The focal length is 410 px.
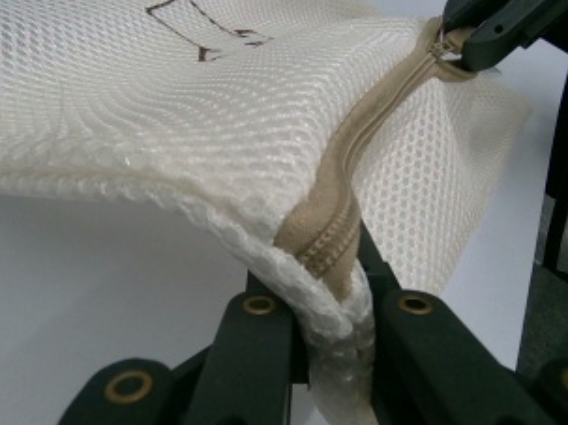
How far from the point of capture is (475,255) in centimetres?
17.6

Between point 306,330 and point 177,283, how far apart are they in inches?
2.54

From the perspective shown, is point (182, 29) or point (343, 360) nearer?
point (343, 360)

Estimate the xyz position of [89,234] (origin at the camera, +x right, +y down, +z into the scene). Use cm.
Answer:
(-6.1, 0.7, 12.5)

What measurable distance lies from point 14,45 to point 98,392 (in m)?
0.13

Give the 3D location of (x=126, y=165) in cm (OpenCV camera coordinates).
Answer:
(-3.1, -0.9, 7.9)

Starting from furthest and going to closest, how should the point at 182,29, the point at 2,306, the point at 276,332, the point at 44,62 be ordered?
the point at 182,29
the point at 44,62
the point at 2,306
the point at 276,332

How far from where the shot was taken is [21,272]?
0.11m

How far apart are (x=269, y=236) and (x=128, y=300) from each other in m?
0.06

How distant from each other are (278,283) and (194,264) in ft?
0.19

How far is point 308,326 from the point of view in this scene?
0.07m

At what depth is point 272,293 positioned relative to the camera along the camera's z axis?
0.07 metres

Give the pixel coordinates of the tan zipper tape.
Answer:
[343, 193]

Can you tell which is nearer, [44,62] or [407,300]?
[407,300]

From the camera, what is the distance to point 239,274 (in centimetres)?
12.3

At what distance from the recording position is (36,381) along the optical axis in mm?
97

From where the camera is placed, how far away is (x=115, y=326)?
0.364ft

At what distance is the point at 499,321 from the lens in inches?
6.20
